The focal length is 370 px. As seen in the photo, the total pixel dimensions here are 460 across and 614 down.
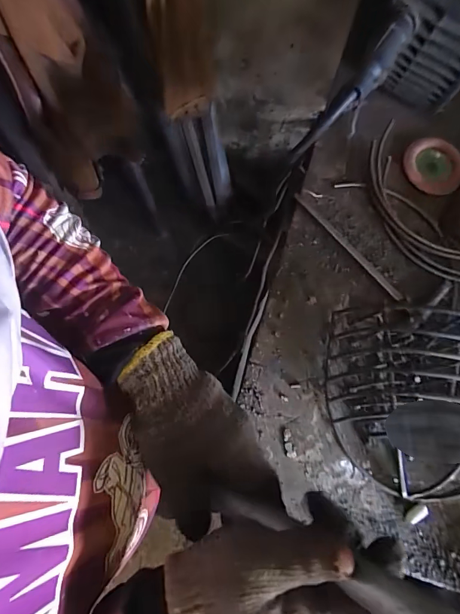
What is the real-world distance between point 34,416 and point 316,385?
0.304 meters

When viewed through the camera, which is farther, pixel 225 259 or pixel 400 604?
pixel 225 259

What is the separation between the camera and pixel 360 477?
0.408 m

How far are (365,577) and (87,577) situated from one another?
0.617 feet

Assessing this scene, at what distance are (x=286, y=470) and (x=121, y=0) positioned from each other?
3.198ft

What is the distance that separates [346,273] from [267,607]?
0.360m

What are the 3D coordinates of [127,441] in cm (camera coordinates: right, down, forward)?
(-8.8, 11.4, 30.3)

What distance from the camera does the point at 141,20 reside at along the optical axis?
84.7 cm

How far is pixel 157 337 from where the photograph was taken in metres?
0.296

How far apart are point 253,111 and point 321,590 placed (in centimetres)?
116.6

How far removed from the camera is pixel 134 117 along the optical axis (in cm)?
104.4

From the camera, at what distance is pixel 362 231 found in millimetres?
493

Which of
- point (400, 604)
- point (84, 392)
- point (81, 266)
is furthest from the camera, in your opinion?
point (81, 266)

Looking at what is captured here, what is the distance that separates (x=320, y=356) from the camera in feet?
1.444

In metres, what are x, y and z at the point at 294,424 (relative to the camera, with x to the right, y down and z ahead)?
(0.069, 0.132, 0.412)

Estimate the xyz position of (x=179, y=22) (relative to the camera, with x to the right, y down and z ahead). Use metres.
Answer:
(-0.107, -0.577, 0.759)

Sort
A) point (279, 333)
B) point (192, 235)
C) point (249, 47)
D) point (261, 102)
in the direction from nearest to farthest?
1. point (279, 333)
2. point (249, 47)
3. point (261, 102)
4. point (192, 235)

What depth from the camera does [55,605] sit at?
22.1 cm

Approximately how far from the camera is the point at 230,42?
36.75 inches

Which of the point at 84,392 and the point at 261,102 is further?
the point at 261,102

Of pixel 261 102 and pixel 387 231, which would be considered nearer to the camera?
pixel 387 231

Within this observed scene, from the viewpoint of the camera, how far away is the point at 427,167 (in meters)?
0.527

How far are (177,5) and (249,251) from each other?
74.0cm
